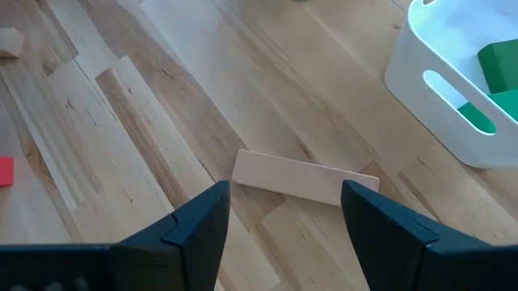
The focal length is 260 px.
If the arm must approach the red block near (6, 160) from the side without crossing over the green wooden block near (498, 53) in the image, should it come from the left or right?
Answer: left
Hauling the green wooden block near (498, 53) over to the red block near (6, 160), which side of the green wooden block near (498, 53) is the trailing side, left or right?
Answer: right
